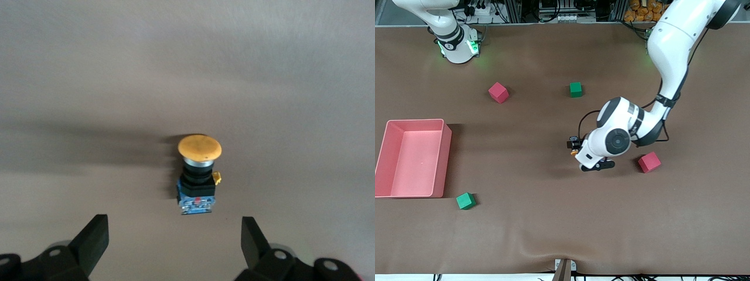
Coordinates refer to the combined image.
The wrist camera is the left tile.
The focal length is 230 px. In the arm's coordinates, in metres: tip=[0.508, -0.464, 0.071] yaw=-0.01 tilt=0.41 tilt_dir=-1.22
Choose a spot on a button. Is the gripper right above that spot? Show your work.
Button: at (197, 176)
Spot straight below the gripper: (166, 169)
Gap right in the picture ~ 0.027 m
Gap up in the picture ~ 0.008 m (measured in the arm's xy plane; from this camera angle, the point appears below the landing spot)
Picture right, in the arm's axes = (cos(yaw), sin(yaw)) = (cos(-0.01), sin(-0.01)) = (1.000, -0.010)
Picture up, in the arm's axes = (-sin(yaw), cos(yaw)) = (0.010, 1.000)
Move = gap right * picture right + gap up * picture up = 0.027 * (1.000, -0.010) + 0.008 * (0.010, 1.000) = (0.027, 0.008) m
New position = tip + move = (0.508, -0.464) + (0.027, 0.008) = (0.535, -0.456) m
Distance to move = sqrt(0.027**2 + 0.008**2) = 0.028 m
Lined up (within 0.02 m)? 0.028 >= 0.02, so no
